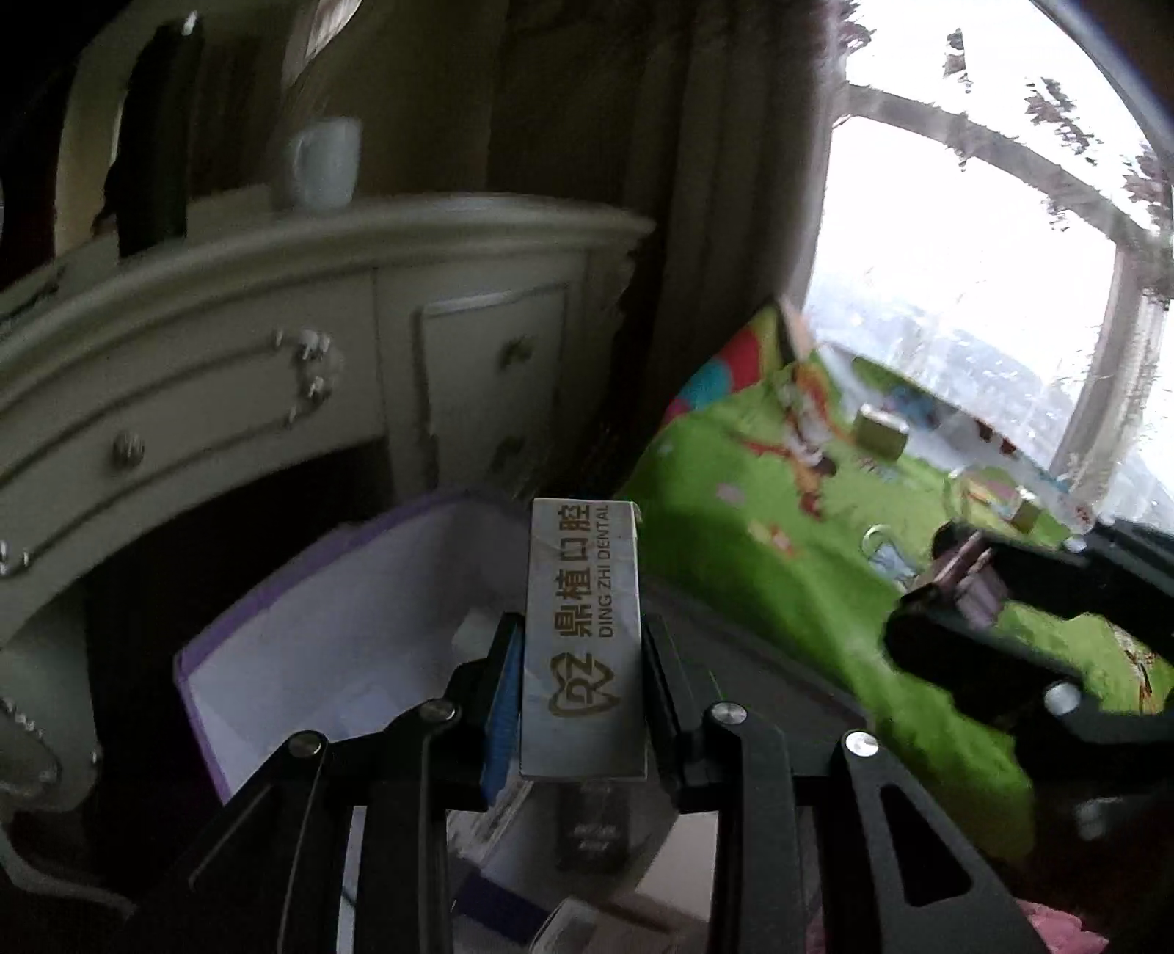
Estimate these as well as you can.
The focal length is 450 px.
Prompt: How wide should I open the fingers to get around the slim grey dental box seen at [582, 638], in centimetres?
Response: It measures about 2.9 centimetres.

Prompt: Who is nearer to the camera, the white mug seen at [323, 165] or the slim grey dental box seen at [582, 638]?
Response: It's the slim grey dental box.

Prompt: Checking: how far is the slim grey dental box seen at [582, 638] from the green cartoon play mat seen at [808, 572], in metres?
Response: I get 0.213 metres.

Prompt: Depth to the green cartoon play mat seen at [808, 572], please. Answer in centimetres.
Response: 26.5 centimetres from the camera.

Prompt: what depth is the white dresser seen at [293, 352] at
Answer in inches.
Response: The camera is 11.2 inches from the white dresser seen at [293, 352].

